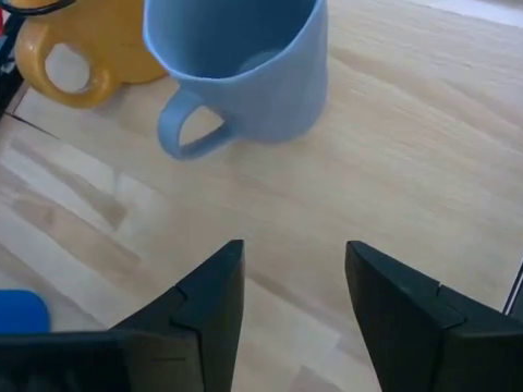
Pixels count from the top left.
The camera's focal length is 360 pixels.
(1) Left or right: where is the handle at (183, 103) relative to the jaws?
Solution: left
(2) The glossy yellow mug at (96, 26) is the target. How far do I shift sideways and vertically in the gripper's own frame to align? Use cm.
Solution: left: 12.2 cm, up: 7.6 cm
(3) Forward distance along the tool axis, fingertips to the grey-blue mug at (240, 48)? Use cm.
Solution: about 14.1 cm
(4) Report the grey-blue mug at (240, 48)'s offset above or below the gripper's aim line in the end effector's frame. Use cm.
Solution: up: 6.3 cm
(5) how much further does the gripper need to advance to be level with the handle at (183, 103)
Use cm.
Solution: about 8.4 cm
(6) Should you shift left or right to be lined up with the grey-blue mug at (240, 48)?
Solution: left
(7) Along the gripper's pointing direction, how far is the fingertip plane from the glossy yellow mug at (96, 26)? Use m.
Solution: about 0.152 m
